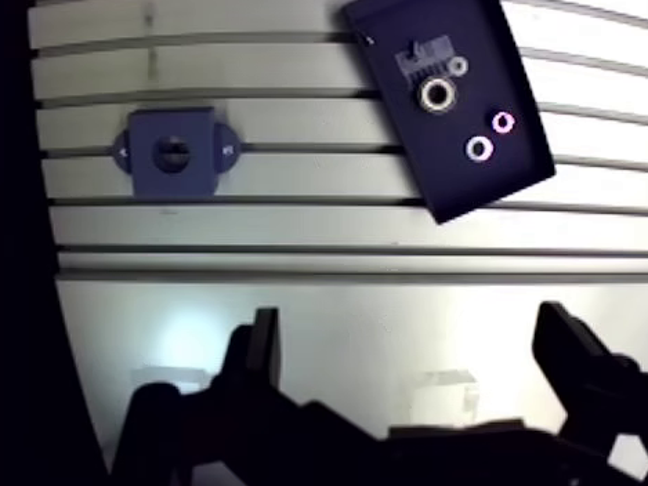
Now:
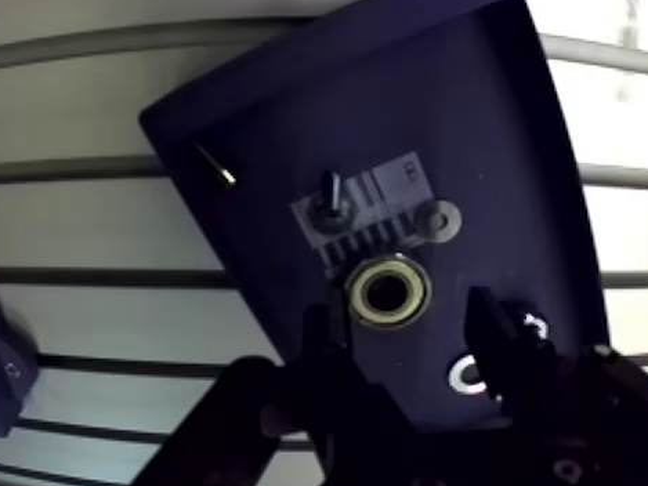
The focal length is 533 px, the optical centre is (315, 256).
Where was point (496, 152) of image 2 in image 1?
[480, 37]
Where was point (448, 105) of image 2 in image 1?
[459, 16]
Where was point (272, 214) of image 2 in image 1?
[387, 58]
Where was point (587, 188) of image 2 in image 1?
[523, 57]
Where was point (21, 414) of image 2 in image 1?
[216, 191]
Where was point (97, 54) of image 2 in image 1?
out of view
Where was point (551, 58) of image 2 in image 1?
[502, 0]
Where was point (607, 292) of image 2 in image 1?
[541, 112]
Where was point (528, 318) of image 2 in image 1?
[501, 114]
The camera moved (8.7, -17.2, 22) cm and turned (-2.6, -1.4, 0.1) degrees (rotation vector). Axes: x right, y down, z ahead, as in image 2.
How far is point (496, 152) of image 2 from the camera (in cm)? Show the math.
Same point in image 1: (480, 37)
Lens distortion: too large to triangulate
Estimated depth ~ 18.5 cm
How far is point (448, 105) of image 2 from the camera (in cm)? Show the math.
Same point in image 1: (459, 16)
Lens distortion: too large to triangulate
Estimated depth ~ 17.7 cm
